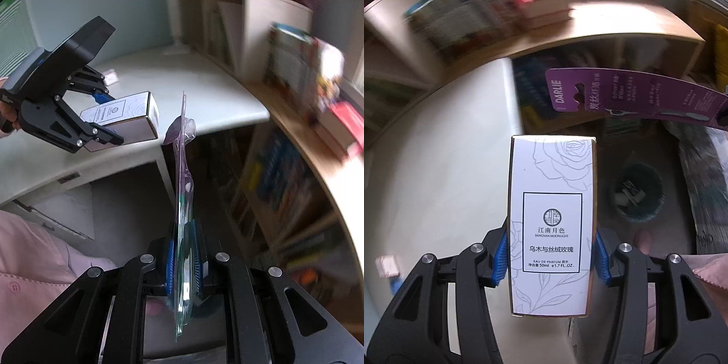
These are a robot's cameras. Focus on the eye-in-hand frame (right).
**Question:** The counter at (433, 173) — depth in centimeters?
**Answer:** About 22 cm

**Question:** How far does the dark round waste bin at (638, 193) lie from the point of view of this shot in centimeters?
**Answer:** About 77 cm

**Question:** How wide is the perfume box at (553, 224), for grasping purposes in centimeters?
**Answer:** About 4 cm

